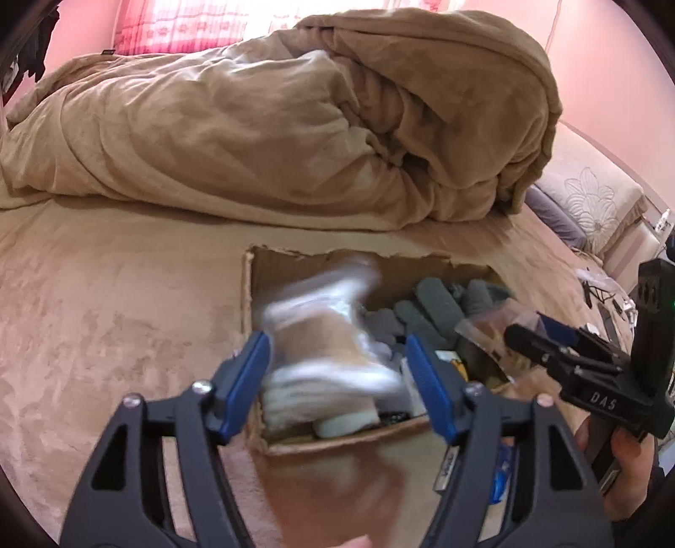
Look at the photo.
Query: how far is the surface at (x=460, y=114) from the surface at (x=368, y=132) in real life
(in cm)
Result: 12.1
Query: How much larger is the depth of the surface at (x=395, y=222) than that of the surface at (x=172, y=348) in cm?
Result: 20.6
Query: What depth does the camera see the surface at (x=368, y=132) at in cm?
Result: 29.6
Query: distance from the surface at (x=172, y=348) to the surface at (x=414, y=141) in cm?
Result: 35.8
